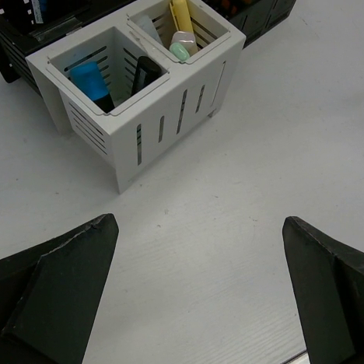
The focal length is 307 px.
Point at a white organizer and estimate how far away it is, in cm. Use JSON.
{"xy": [170, 98], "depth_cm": 28.8}
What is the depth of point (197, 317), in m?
0.327
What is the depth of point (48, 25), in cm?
27.7
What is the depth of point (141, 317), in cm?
31.7
